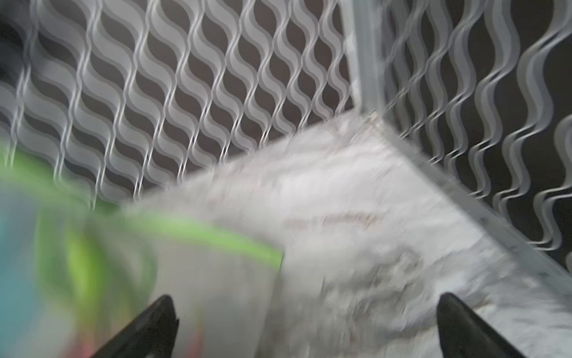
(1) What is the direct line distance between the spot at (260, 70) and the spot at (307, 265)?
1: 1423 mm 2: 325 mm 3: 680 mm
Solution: 2
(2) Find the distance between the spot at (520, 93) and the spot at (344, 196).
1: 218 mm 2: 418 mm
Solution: 1
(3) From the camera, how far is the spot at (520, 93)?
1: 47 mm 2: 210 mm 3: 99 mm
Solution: 2
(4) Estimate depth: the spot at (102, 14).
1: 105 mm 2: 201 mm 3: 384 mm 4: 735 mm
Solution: 3
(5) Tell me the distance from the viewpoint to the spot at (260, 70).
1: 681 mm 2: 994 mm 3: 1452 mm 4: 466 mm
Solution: 4
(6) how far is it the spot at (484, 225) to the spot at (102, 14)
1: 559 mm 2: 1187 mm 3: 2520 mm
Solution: 1
